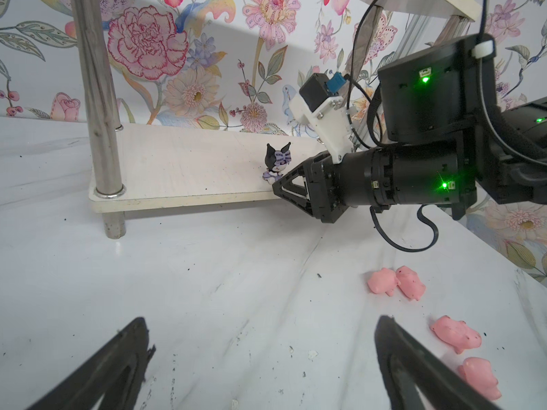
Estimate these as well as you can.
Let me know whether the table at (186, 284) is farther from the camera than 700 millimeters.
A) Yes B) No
B
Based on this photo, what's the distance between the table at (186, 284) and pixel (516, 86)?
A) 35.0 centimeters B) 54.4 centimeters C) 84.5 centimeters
C
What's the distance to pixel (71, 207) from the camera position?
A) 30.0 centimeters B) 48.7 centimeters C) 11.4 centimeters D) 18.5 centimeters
A
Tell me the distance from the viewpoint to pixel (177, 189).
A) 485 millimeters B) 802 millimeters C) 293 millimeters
C
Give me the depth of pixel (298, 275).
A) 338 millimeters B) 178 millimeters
A
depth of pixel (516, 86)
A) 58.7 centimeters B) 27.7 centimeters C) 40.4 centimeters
A
